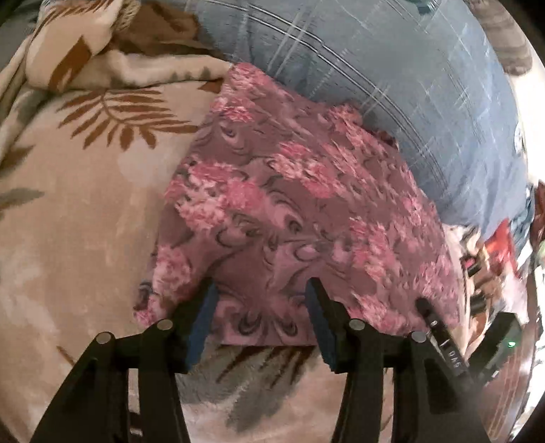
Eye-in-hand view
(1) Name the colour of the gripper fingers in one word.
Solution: Black
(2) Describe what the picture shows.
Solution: A floral cloth lies on leaf-patterned fabric beside a striped cushion, with black gripper fingers reaching in from the bottom edge.
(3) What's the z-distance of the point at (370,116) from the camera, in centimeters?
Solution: 27.7
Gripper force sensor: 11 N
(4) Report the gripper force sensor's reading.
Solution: The gripper force sensor reads 11 N.
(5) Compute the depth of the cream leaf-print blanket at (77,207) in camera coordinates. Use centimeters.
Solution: 8.8
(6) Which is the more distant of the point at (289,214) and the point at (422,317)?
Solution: point at (422,317)
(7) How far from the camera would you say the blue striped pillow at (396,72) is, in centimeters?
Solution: 22.4
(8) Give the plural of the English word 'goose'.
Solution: Geese
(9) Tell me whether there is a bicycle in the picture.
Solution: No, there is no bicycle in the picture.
